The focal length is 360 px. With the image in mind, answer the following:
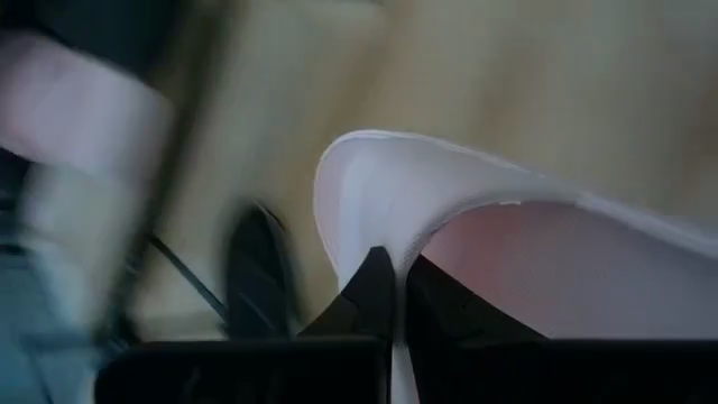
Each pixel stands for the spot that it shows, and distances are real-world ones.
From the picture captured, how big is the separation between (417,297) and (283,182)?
1.111 ft

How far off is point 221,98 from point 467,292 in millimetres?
489

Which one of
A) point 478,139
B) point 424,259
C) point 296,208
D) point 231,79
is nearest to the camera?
point 424,259

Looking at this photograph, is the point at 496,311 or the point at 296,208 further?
the point at 296,208

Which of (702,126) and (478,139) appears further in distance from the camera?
(478,139)

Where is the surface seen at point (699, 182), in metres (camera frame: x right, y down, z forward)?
(0.197, -0.013, 0.209)

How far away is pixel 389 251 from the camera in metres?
0.101

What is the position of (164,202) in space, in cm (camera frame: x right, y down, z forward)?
(-28.9, -0.4, 52.9)

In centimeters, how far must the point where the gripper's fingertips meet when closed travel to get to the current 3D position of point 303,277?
26.8

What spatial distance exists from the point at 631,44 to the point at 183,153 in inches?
20.44

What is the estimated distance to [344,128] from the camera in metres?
0.363

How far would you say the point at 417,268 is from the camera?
9.0 cm

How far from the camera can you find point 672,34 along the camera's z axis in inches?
8.94

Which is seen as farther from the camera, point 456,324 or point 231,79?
point 231,79

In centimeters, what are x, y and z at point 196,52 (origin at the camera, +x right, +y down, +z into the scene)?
(-23.0, -21.4, 50.3)

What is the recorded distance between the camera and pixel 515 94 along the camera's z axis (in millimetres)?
276

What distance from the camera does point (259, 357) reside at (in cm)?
3.5

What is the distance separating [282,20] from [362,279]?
17.52 inches

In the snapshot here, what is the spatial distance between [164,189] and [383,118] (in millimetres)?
368

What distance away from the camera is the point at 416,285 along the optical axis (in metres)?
0.081

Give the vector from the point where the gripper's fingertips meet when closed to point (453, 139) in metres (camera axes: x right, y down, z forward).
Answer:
(0.066, -0.073, 0.188)

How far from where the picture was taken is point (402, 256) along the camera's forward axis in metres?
0.094

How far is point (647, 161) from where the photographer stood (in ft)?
0.735

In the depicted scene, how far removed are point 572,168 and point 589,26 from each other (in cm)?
10.3

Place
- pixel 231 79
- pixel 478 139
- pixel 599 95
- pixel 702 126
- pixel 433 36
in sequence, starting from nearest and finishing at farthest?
pixel 702 126, pixel 599 95, pixel 478 139, pixel 433 36, pixel 231 79

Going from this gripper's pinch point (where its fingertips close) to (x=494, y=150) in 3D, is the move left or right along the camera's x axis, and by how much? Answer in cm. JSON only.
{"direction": "right", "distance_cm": 9.2}

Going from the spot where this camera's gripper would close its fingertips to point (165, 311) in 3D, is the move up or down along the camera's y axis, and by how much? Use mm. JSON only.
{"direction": "down", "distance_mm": 124}
